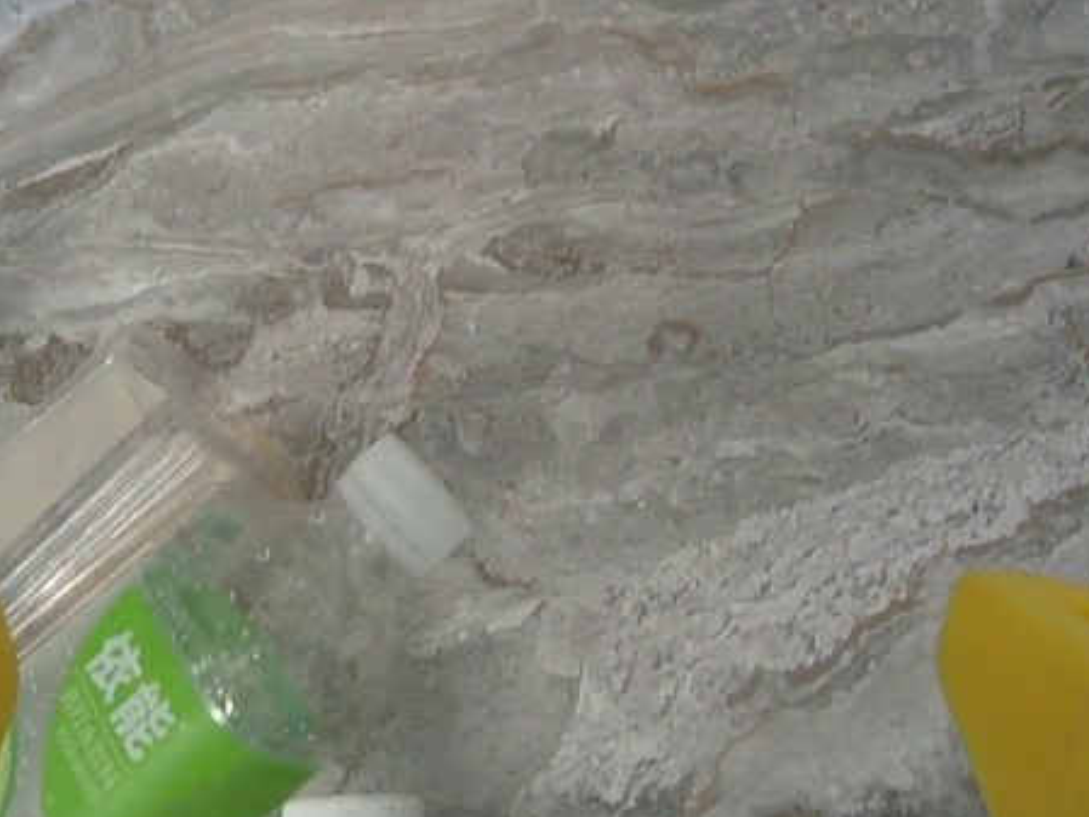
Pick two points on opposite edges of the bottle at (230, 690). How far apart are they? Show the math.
True size ~ 6.2 cm
Edge pixels: (130, 577), (310, 780)
Size in pixels = sqrt((310 - 130)**2 + (780 - 577)**2) = 271 px
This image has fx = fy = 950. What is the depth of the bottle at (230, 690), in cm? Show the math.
Distance = focal length * true size / size in pixels = 950 * 6.2 / 271 = 21.7 cm
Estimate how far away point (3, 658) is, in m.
0.093
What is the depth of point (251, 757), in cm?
19.7
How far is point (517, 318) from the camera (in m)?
0.285
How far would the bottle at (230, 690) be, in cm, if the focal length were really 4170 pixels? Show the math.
Distance = focal length * true size / size in pixels = 4170 * 6.2 / 271 = 95.4 cm
